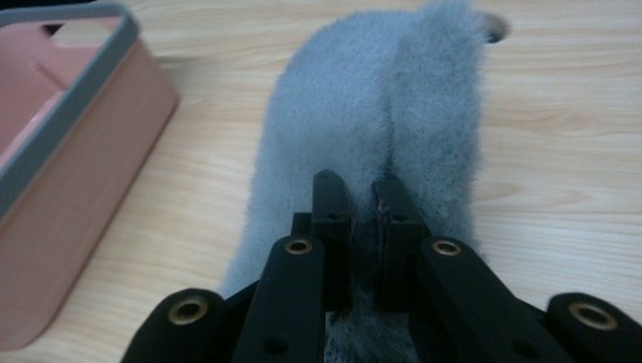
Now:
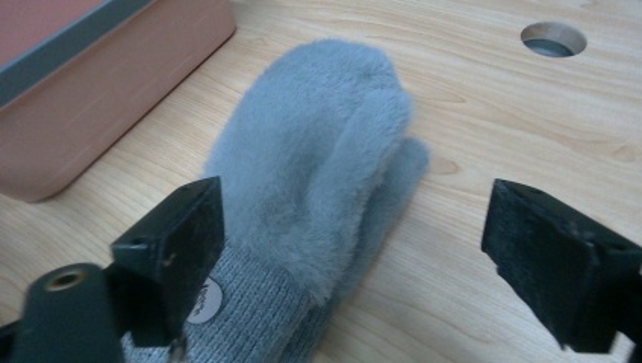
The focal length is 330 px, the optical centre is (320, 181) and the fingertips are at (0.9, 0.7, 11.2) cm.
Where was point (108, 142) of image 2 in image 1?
[84, 256]
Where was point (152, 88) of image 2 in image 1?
[113, 186]
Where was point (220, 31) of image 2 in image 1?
[164, 105]
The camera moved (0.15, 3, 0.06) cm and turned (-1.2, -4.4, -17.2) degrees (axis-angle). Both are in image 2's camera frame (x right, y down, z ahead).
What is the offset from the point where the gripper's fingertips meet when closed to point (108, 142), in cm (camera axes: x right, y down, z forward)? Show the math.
In image 1: (84, 256)
Lens distortion: small
With the camera's turn undone = (84, 256) rotated by (1.2, 4.4, 17.2) degrees = (111, 180)
Disparity in y = 180 − 142 = 38 px
Pixels from centre = 180 − 181 = -1 px
Depth = (focal length × move down − pixels from centre × move ahead) ÷ disparity = (330 × 3 − (-1) × 0.06) ÷ 38 = (990 − (-0.06)) ÷ 38 = 990.06 ÷ 38 = 26.1 cm
Right of the camera = (x − centre x) × depth ÷ focal length = (108 − 320) × 26.1 ÷ 330 = -16.8 cm
Down from the camera = (y − centre y) × depth ÷ focal length = (142 − 181) × 26.1 ÷ 330 = -3.1 cm
From the fingertips = (right, down, depth) − fingertips = (-16.8, -3.1, 26.1) − (0.9, 0.7, 11.2) = (-17.7, -3.8, 14.9) cm
If I closed now, would that point be between the fingertips? no
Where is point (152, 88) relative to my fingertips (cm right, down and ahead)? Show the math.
In image 1: (113, 186)
Lens distortion: small
With the camera's turn undone = (113, 186) rotated by (1.2, 4.4, 17.2) degrees = (154, 124)
Disparity in y = 124 − 88 = 36 px
Pixels from centre = 124 − 181 = -57 px
Depth = (focal length × move down − pixels from centre × move ahead) ÷ disparity = (330 × 3 − (-57) × 0.06) ÷ 36 = (990 − (-3.42)) ÷ 36 = 993.42 ÷ 36 = 27.6 cm
Right of the camera ≈ -14.2 cm
Down from the camera ≈ -7.8 cm
From the fingertips = (right, down, depth) − fingertips = (-14.2, -7.8, 27.6) − (0.9, 0.7, 11.2) = (-15.1, -8.5, 16.4) cm
If I closed now, would that point be between the fingertips? no
